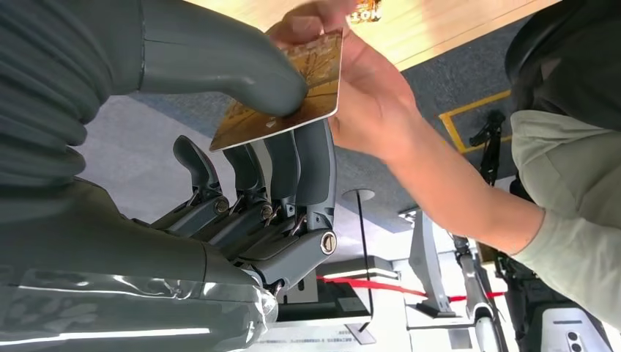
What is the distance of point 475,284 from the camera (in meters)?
1.22

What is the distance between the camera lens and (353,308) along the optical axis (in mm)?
885

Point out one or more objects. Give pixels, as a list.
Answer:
- card (321, 89)
